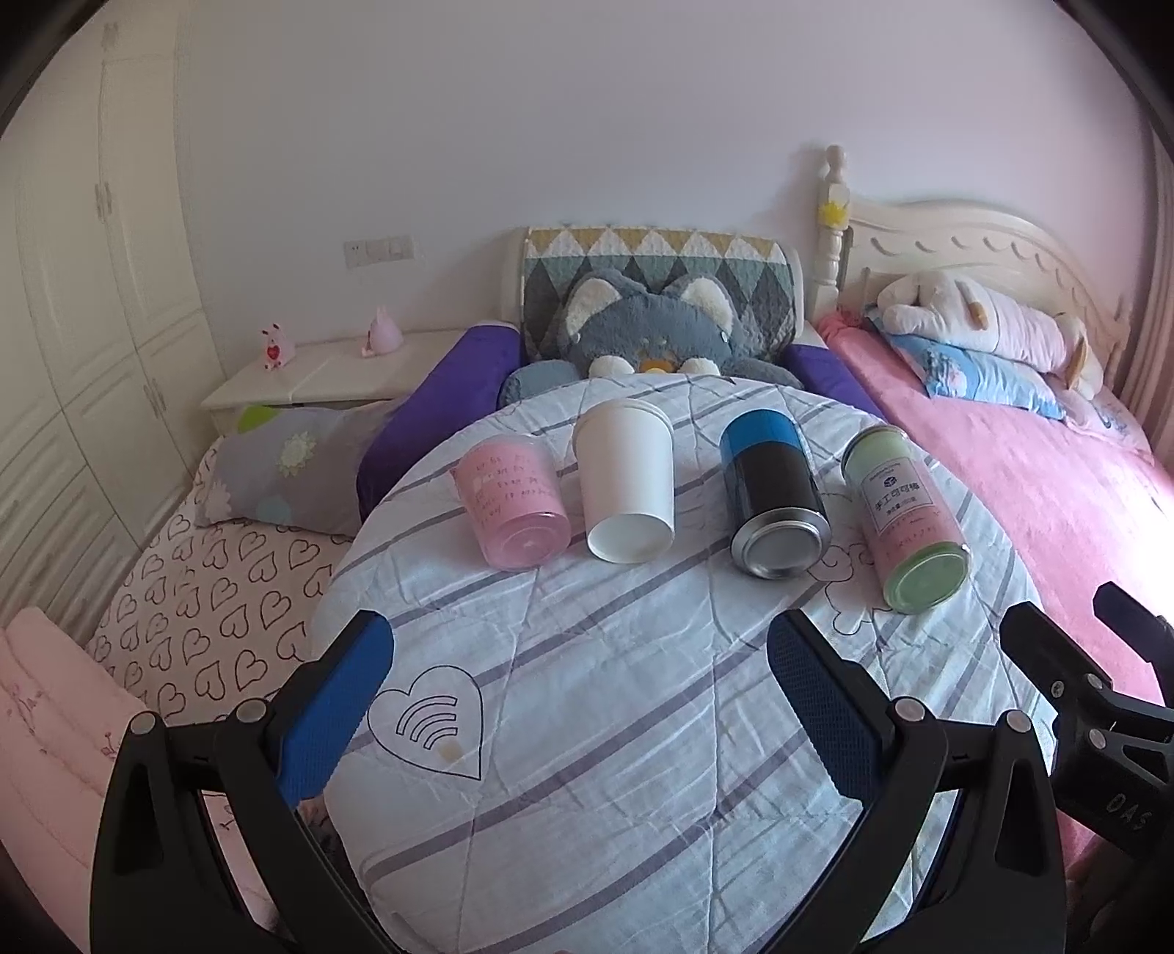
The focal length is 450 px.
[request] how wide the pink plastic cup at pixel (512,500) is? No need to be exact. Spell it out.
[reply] Six centimetres.
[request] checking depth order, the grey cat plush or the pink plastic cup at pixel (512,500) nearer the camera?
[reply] The pink plastic cup.
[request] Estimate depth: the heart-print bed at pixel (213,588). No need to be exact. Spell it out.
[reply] Seventy-six centimetres.
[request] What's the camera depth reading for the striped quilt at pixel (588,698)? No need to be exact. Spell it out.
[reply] Twenty-one centimetres.
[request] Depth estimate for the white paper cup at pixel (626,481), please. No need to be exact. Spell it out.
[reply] Twenty-seven centimetres.
